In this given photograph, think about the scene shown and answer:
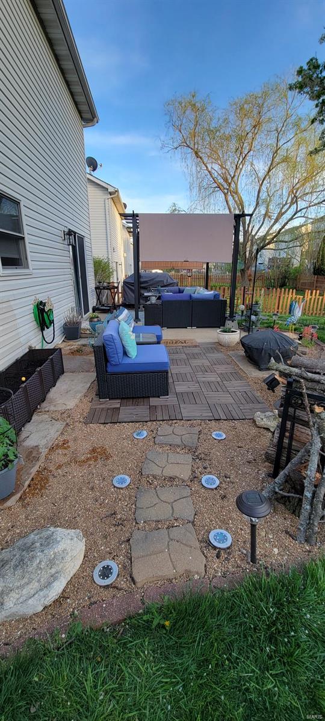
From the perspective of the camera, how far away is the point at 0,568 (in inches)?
64.8

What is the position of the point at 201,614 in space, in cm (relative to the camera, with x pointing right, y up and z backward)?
(19, -124, -149)

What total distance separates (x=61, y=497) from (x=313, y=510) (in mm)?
1746

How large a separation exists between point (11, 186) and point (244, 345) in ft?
13.4

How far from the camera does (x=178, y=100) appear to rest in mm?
11492

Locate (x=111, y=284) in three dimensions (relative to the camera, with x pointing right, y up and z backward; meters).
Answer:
(-2.01, 2.97, -11.88)

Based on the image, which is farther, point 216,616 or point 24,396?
point 24,396

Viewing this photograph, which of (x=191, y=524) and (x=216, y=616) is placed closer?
(x=216, y=616)

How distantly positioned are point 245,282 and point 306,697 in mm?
11281

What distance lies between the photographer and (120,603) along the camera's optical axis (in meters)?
1.58

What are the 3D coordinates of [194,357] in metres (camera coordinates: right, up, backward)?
(0.58, 0.05, -5.59)

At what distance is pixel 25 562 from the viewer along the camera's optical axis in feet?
5.43

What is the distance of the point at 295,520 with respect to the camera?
2.07 m

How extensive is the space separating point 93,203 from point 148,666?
14.7 m

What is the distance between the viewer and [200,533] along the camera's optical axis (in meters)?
1.98

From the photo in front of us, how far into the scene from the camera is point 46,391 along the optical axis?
13.1 ft

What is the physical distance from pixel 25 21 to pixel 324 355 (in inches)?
274

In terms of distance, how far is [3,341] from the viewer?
371cm

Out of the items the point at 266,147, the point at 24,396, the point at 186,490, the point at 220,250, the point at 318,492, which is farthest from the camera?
the point at 266,147

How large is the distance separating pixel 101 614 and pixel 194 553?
1.96 ft

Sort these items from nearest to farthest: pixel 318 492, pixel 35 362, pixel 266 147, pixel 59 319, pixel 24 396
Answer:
pixel 318 492 → pixel 24 396 → pixel 35 362 → pixel 59 319 → pixel 266 147

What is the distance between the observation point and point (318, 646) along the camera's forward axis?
1.37 meters
